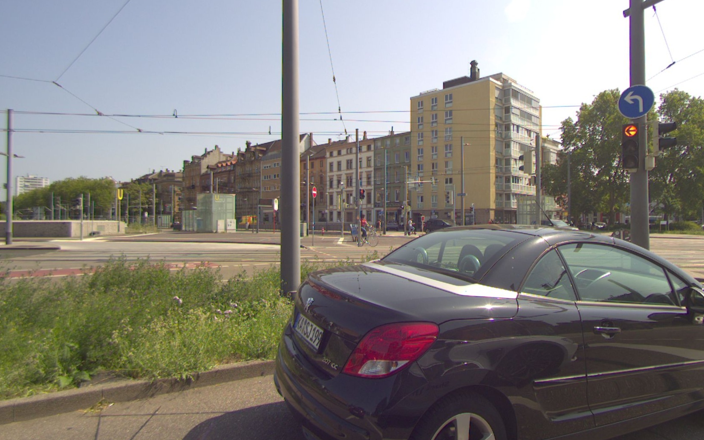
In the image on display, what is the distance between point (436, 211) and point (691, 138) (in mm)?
36419

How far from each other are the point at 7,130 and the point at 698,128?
2841 inches

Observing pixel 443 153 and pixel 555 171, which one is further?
pixel 443 153

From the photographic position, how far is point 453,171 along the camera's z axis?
68.2 meters

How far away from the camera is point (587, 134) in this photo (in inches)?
2362

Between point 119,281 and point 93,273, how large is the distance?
0.35 m

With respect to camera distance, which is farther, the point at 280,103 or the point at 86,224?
the point at 86,224

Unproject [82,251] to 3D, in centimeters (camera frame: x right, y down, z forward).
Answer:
(-1144, 127, 1862)

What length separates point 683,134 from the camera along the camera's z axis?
55.6 metres

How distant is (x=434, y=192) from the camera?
7133 cm

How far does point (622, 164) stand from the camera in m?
7.57

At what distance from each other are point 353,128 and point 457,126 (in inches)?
1656

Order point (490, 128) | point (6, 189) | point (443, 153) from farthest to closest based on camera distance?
point (443, 153), point (490, 128), point (6, 189)

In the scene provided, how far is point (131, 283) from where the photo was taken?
19.4ft

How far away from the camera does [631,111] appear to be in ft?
24.8

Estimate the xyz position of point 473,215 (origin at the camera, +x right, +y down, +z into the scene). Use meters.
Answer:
(19.37, -0.75, 65.56)

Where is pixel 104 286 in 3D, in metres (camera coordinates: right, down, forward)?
(-3.58, 0.92, 6.31)

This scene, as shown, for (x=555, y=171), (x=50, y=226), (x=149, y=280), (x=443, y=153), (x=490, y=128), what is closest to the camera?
(x=149, y=280)

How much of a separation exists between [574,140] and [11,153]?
67025 millimetres

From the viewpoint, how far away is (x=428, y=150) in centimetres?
7189

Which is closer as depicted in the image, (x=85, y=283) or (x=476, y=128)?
(x=85, y=283)

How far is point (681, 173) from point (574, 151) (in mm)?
18558

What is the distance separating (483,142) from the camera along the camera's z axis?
2521 inches
